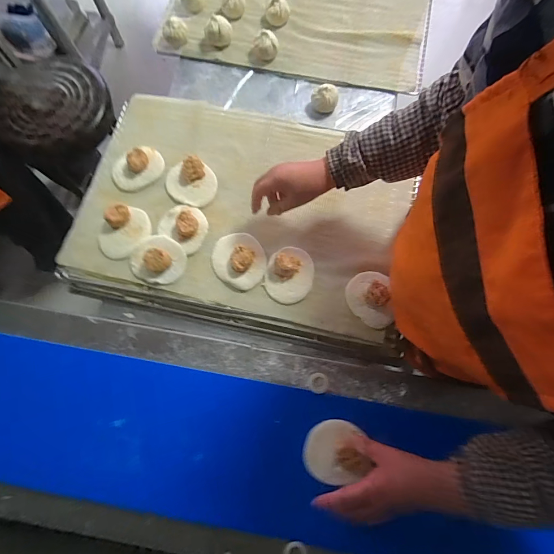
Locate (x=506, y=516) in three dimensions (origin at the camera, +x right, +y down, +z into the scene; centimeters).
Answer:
(23.0, 24.0, 33.1)

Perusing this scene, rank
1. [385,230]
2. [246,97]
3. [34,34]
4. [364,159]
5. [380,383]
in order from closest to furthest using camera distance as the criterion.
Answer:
[364,159] → [380,383] → [385,230] → [246,97] → [34,34]

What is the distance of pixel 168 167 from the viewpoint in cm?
62.1

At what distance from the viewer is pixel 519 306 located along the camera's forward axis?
0.714 ft

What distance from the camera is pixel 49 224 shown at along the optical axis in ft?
3.71

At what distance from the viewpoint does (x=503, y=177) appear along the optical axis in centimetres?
22.6

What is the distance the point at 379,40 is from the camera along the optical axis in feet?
2.44

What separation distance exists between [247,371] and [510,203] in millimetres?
416

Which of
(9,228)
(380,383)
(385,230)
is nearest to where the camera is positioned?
(380,383)

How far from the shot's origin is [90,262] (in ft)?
1.91

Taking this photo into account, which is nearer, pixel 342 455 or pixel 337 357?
pixel 342 455

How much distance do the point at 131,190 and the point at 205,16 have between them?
18.89 inches

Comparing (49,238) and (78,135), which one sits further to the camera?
(49,238)

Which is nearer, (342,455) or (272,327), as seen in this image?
(342,455)

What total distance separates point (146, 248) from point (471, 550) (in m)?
0.68

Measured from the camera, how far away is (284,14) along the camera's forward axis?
0.74 meters

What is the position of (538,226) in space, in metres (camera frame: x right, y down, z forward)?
(0.166, -0.032, 0.209)

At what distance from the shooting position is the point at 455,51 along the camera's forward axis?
2129 millimetres

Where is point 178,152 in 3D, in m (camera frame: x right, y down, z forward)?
(-0.195, -0.245, 0.651)

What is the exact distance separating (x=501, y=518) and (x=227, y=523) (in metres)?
0.35

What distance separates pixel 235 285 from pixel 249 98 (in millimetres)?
429

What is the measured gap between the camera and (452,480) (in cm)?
35.0

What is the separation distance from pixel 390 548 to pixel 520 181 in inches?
19.88
